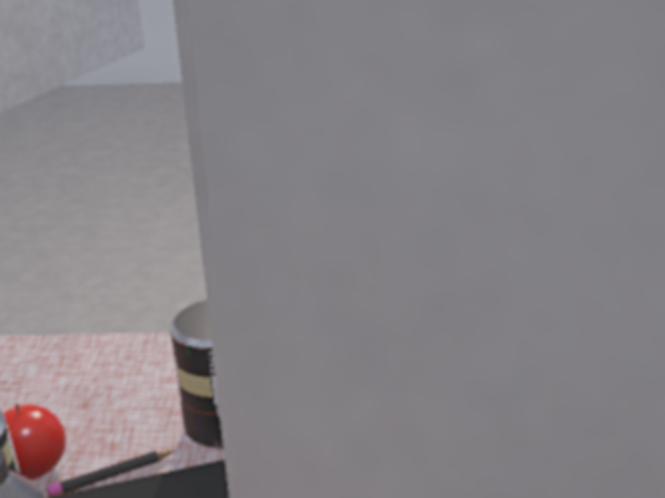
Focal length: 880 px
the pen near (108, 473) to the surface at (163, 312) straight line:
2.05 m.
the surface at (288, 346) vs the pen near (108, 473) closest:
The surface at (288, 346).
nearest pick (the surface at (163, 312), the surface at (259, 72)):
The surface at (259, 72).
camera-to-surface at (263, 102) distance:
0.35 m.
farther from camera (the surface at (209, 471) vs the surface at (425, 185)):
The surface at (209, 471).
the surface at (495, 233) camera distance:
0.34 m.
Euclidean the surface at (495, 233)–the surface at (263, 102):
0.10 m.
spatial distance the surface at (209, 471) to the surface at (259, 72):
0.44 m.
